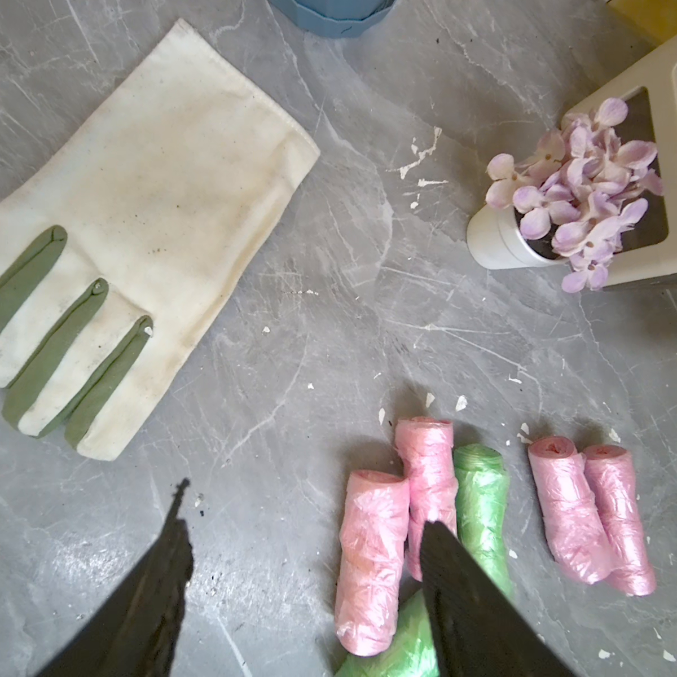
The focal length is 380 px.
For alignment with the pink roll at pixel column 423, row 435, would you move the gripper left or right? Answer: Right
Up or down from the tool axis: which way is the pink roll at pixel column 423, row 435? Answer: Down
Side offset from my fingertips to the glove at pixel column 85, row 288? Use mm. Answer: Left: 131 mm
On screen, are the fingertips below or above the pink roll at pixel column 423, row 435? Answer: Below
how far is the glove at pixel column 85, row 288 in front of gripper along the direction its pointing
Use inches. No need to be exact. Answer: About 6 in
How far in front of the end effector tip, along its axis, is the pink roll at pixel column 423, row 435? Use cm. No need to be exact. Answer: About 14 cm
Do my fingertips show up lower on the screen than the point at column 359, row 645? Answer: No
